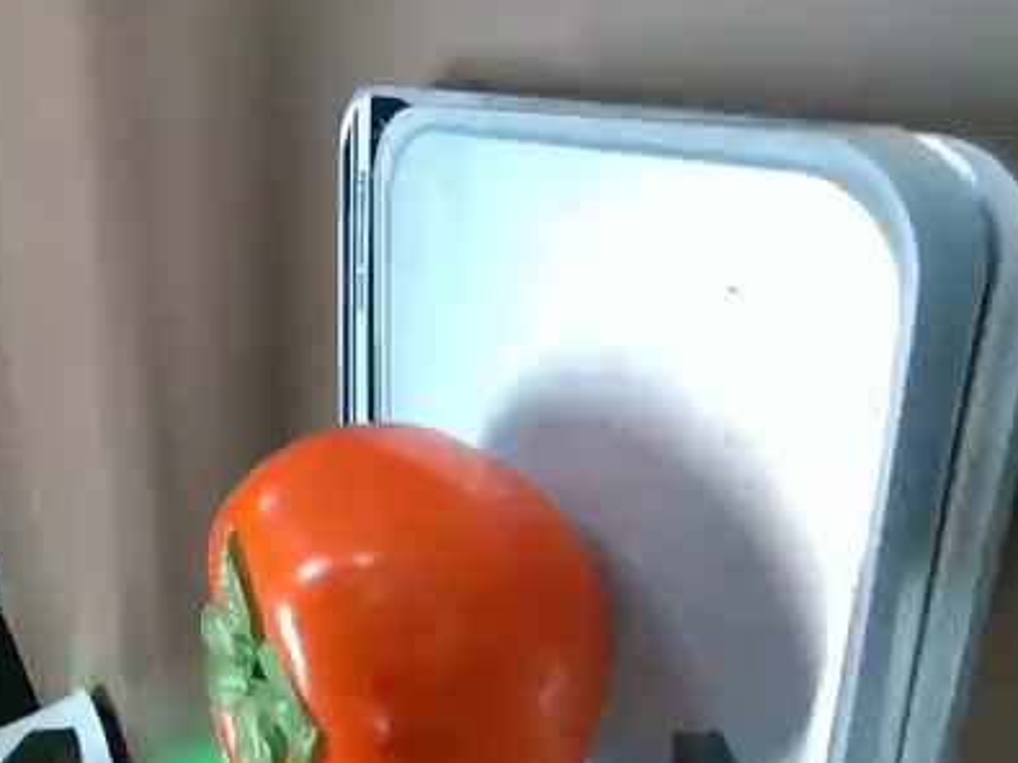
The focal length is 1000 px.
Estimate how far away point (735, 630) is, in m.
0.175
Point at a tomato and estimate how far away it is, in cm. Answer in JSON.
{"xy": [408, 656], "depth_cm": 16.2}
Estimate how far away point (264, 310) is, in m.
0.420
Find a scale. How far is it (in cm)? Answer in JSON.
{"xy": [691, 362], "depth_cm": 17.2}
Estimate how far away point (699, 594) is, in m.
0.180
